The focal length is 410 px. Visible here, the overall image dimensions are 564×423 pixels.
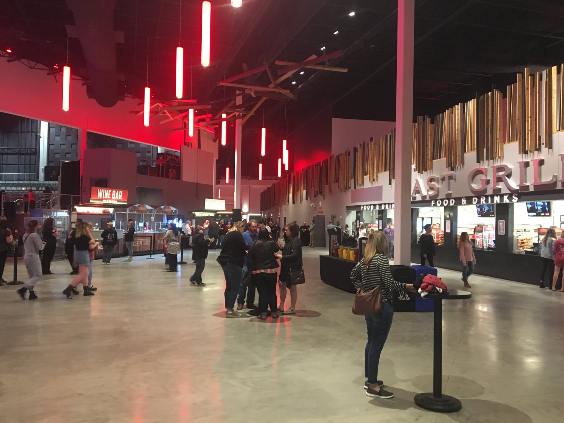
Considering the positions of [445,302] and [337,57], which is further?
[337,57]

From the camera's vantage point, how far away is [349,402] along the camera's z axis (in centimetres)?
341

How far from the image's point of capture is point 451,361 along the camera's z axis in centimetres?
457

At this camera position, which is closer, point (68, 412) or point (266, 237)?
point (68, 412)

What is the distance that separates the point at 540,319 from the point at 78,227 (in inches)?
326

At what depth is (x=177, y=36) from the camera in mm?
14242

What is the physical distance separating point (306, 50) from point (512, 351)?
42.8 ft

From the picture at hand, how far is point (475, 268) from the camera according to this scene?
40.4ft

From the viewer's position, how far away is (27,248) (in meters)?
7.60

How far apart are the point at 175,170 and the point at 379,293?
70.8 ft

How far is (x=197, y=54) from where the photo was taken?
1582 centimetres

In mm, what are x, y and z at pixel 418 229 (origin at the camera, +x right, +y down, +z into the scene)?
(5139, 692, 15508)

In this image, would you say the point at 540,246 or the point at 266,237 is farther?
the point at 540,246

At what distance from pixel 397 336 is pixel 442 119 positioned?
10054 mm

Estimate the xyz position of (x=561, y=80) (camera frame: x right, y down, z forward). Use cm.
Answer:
(640, -299, 942)

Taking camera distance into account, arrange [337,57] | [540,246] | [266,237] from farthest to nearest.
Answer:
[337,57] → [540,246] → [266,237]

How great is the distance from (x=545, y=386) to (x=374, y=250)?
2.09 meters

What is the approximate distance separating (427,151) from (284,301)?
31.8 feet

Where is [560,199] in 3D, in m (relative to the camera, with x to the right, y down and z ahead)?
(6.59, -0.27, 9.70)

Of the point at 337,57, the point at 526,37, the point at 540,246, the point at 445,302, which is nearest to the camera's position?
the point at 445,302

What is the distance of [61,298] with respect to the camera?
7.81 meters

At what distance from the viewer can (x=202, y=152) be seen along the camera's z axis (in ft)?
84.1

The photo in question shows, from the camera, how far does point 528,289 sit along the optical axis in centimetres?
975
